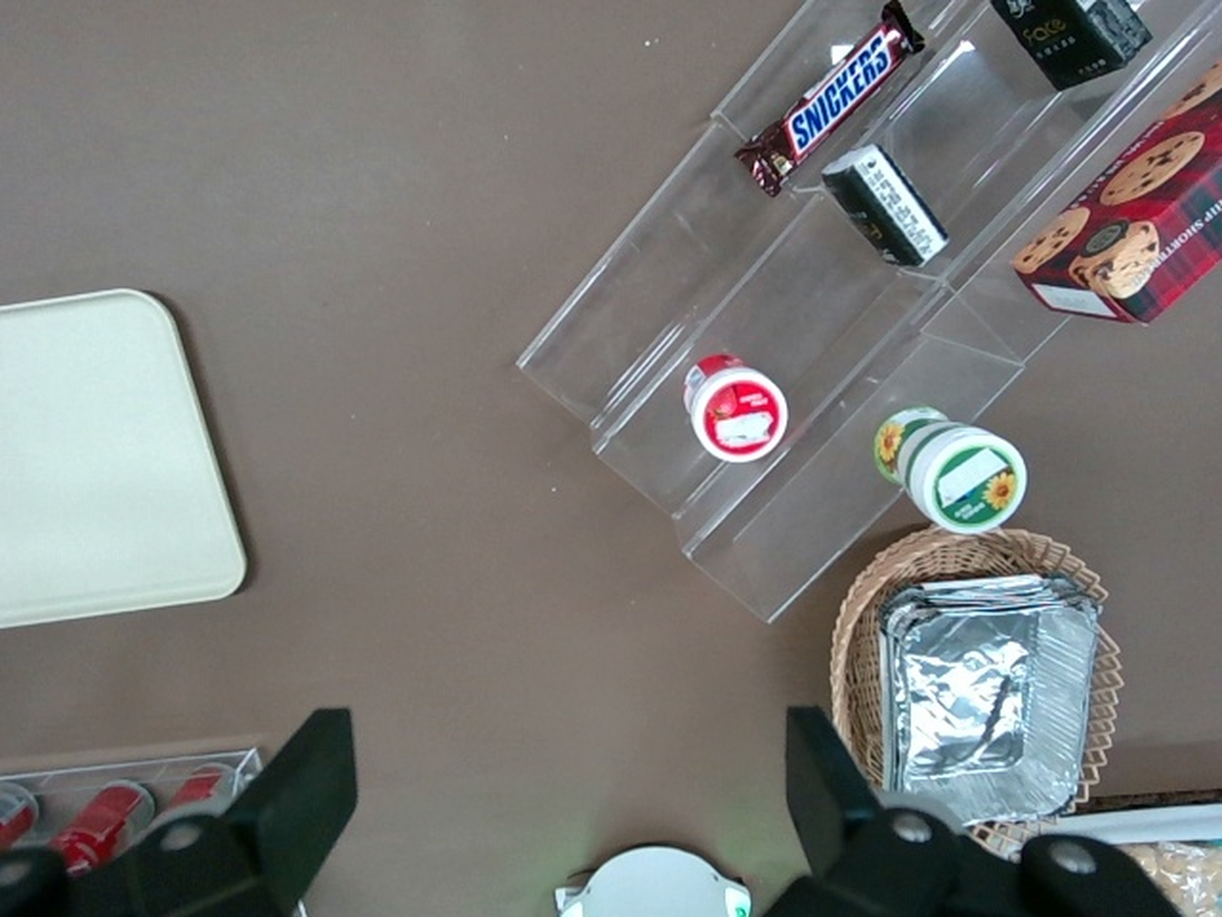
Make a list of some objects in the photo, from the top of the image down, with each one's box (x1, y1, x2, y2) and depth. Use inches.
- clear plastic tiered shelf: [519, 0, 1222, 621]; 22.3 in
- Snickers candy bar: [735, 0, 924, 197]; 18.2 in
- Snickers candy bar: [823, 145, 949, 267]; 16.1 in
- white round container: [684, 353, 789, 462]; 15.4 in
- white round container: [897, 422, 1027, 535]; 14.9 in
- wicker basket: [831, 527, 1123, 856]; 24.4 in
- foil-wrapped package: [880, 575, 1100, 823]; 23.6 in

